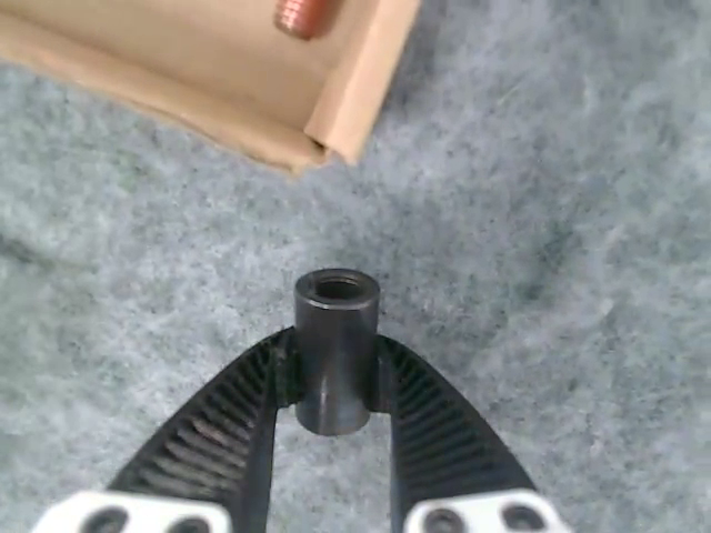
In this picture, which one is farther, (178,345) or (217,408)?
(178,345)

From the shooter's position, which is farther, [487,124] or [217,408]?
[487,124]

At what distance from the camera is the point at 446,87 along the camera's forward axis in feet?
0.384

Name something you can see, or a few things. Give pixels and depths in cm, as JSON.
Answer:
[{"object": "upright black sleeve", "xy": [337, 332], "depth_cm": 10.5}]

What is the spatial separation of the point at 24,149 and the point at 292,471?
101 mm

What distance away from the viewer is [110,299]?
0.122 metres

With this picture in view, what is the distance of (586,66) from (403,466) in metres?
0.098

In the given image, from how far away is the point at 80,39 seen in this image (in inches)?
4.30

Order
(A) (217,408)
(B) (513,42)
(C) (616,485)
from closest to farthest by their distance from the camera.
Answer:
(A) (217,408), (B) (513,42), (C) (616,485)

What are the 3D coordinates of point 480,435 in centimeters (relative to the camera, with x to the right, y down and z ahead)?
(2.1, 3.1, 9.2)

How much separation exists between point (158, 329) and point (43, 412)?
0.037 meters

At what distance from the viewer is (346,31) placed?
11.1 cm

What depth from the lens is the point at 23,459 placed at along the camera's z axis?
12.8 centimetres

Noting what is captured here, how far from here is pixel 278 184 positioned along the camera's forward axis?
11.9 centimetres

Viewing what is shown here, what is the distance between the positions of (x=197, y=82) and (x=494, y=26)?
0.069 m

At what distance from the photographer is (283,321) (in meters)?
0.126

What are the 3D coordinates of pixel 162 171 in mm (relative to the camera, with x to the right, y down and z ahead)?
(-48, -22, 117)

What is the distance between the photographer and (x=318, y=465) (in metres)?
0.133
